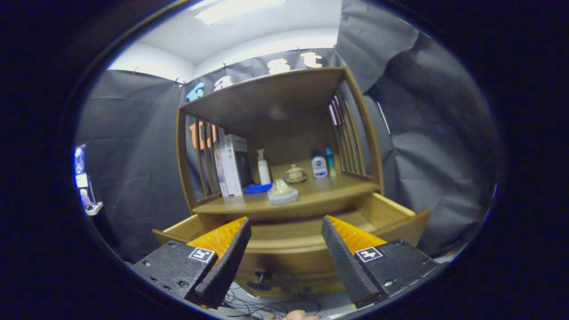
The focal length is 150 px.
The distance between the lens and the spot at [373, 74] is 27.9 inches.
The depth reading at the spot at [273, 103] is 20.3 inches.
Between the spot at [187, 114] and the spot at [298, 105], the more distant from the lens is the spot at [298, 105].
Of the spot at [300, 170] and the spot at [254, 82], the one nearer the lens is the spot at [254, 82].
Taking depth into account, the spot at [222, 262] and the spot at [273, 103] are 22.4 inches apart.
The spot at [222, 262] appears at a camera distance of 2.5 inches.
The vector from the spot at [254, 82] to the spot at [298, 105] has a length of 10.0 inches.
